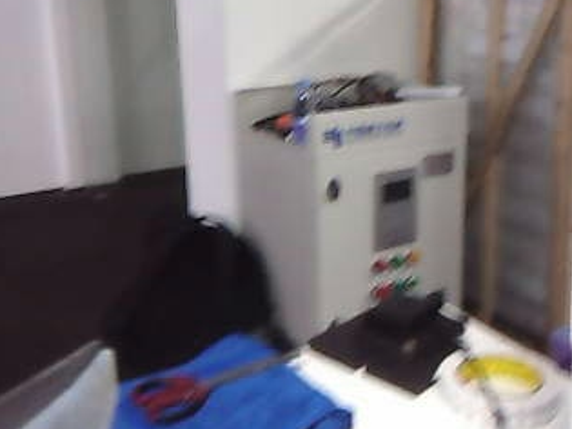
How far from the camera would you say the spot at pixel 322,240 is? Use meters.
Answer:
Close to 2.064 meters.
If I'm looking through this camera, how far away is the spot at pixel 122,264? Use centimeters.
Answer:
294.7 centimeters, roughly.
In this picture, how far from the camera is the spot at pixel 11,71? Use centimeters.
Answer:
Estimated at 371.5 centimeters.
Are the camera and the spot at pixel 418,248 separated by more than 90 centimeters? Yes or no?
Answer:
Yes.
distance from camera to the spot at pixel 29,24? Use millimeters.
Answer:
That's 3676 millimeters.
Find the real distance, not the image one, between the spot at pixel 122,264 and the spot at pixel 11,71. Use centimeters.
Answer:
Roughly 128.2 centimeters.
